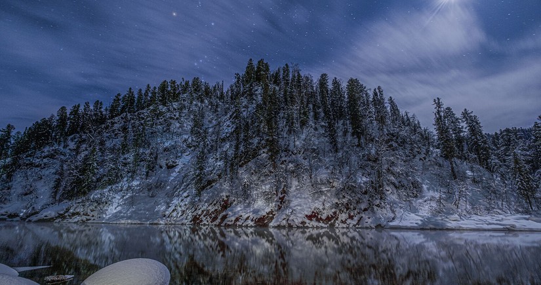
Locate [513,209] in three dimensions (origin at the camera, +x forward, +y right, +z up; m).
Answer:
(48.53, 49.25, -13.67)

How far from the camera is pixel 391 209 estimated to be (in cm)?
4897

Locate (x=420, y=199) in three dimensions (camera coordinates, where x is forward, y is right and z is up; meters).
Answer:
(52.69, 32.86, -12.54)

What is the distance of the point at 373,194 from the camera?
171 ft

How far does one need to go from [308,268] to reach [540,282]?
11212 millimetres

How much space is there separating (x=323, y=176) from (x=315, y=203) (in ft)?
25.6

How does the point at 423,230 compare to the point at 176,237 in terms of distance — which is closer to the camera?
the point at 176,237

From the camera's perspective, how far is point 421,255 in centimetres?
1881

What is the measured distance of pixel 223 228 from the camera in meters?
47.6

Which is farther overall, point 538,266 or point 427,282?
point 538,266

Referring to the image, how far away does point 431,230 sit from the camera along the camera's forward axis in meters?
42.2

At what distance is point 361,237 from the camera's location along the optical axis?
32.0m

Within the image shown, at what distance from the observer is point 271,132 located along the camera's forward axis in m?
62.9

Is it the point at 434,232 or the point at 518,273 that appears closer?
the point at 518,273

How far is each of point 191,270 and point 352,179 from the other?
150 feet

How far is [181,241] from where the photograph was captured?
27.9 metres

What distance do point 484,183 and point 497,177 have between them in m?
6.33

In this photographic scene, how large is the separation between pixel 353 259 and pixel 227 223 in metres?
39.7

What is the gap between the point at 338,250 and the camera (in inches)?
838

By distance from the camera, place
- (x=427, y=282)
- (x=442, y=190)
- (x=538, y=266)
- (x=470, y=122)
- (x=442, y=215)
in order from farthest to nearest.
(x=470, y=122)
(x=442, y=190)
(x=442, y=215)
(x=538, y=266)
(x=427, y=282)

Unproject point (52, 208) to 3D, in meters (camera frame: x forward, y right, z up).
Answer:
(68.75, -62.44, -18.99)

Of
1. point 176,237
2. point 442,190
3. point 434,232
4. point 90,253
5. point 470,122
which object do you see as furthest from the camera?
point 470,122

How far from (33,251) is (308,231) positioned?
34256 millimetres
